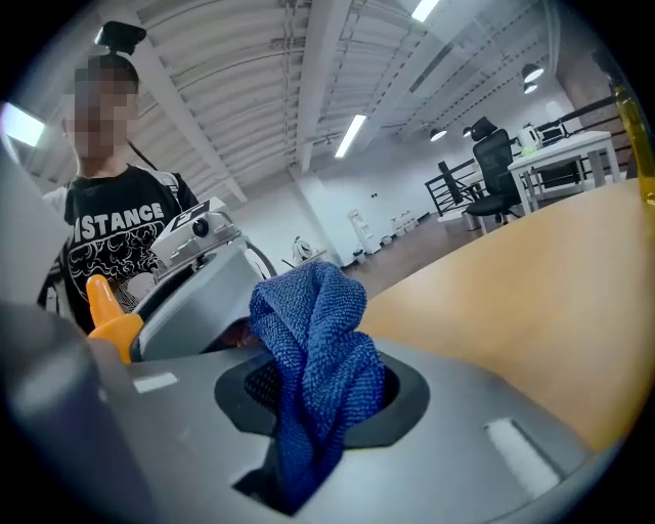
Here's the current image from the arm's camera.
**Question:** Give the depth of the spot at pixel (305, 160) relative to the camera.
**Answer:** 3.108 meters

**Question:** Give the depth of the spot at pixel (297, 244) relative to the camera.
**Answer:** 2.993 meters

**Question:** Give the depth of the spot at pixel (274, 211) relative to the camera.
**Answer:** 3.616 meters

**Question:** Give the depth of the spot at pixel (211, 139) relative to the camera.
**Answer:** 1.626 meters

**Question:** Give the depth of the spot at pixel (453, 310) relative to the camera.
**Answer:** 0.142 meters

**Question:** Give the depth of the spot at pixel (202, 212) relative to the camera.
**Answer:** 0.137 meters

